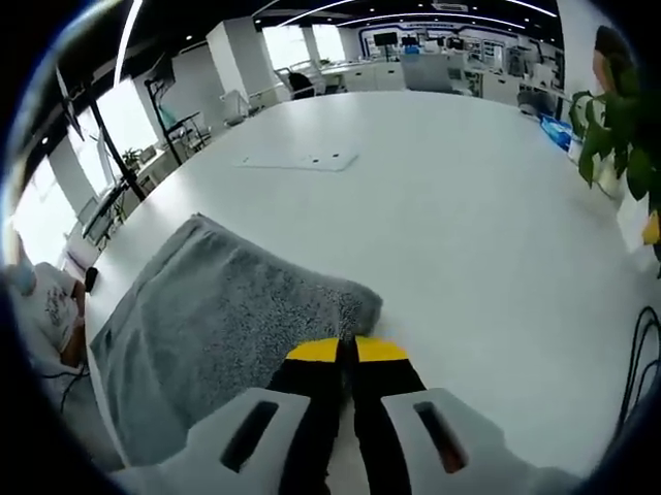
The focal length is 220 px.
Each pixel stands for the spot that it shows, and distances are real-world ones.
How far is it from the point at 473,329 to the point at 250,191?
341 mm

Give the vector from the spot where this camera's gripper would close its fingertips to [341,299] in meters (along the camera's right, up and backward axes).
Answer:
(-0.011, 0.018, -0.010)

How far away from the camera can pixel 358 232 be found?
0.21 m

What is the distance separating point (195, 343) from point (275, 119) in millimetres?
742

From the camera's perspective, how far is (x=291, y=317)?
14.9 centimetres

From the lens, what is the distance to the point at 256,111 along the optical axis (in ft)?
10.29

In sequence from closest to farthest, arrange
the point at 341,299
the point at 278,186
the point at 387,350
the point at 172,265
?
the point at 387,350 < the point at 341,299 < the point at 172,265 < the point at 278,186

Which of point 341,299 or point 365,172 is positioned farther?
point 365,172

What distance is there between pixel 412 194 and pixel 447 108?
40.9cm

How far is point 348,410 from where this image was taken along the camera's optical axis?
10.8cm

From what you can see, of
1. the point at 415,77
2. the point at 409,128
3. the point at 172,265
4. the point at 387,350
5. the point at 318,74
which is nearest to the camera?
the point at 387,350

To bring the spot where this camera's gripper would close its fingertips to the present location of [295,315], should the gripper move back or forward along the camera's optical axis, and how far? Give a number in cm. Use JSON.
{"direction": "forward", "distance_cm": 2.1}

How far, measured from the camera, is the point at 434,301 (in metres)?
0.15

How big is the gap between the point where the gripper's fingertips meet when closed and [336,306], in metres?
0.02

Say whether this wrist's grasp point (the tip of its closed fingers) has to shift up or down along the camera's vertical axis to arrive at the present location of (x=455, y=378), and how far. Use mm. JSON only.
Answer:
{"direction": "down", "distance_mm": 36}

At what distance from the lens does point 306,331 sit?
0.447 feet

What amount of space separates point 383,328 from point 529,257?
154 millimetres

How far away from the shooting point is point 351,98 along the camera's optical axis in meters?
0.65

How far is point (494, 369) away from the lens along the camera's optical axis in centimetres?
10.3

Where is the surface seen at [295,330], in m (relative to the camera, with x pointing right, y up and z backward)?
(-0.031, -0.062, -0.141)

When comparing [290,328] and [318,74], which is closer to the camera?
[290,328]

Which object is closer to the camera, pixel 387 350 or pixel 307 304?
pixel 387 350

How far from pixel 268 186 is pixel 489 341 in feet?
1.10

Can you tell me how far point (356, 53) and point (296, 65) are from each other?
4541 mm

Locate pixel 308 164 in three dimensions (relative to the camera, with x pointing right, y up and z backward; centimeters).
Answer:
(-5.4, 12.4, -33.8)

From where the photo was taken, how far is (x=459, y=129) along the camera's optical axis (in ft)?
1.13

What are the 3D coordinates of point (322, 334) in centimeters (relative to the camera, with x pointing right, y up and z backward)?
(-1.2, -5.9, -12.9)
